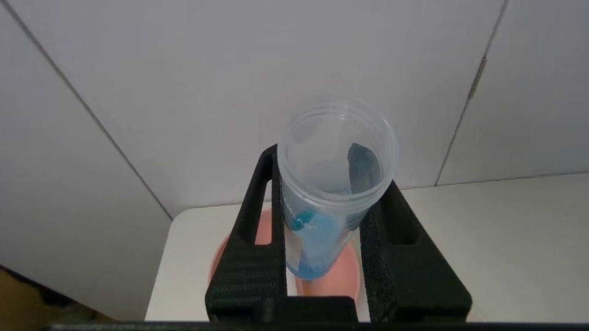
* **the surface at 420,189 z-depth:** 43.3 cm.
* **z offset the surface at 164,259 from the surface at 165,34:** 15.4 cm.
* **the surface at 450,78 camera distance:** 29.8 cm.
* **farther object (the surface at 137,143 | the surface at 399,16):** The surface at 137,143.
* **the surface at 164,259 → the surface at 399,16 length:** 39.9 cm.
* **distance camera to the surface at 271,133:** 34.2 cm.
